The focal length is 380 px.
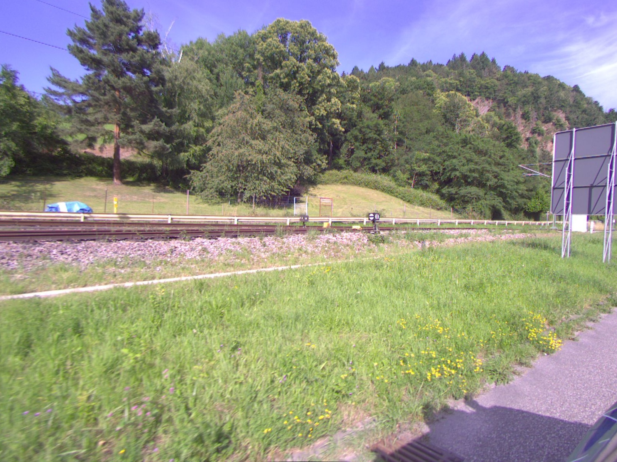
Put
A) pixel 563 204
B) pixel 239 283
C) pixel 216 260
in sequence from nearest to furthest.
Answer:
pixel 239 283
pixel 216 260
pixel 563 204

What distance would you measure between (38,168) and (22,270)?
37.7 m

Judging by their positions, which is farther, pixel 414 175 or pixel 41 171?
pixel 414 175

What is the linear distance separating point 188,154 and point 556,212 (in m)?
34.7

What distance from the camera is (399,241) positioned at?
13911 millimetres

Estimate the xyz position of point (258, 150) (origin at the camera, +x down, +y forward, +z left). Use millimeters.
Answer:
(-7335, 35978, 4667)

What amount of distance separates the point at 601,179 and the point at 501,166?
4841 centimetres

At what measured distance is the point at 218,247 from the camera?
30.6 ft

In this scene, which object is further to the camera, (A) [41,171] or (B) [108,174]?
(B) [108,174]

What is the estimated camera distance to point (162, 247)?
8.46m

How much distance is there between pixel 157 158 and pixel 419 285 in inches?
1493

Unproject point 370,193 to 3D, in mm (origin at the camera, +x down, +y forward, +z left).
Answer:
(-5603, 59601, -9681)

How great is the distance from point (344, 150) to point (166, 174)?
113ft

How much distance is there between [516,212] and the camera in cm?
7253

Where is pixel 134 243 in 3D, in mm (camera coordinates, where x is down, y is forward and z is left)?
(254, 8459, 3854)

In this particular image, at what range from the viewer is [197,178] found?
36.9 m

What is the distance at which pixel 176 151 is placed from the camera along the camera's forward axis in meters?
40.6

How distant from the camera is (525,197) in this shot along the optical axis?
71243mm

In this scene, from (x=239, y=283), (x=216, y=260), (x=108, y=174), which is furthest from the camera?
(x=108, y=174)

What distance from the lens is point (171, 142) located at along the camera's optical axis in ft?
133

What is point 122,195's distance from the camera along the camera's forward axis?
34.8 m

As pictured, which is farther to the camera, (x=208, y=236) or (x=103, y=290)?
(x=208, y=236)

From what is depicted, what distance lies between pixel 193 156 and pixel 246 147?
10.4 m
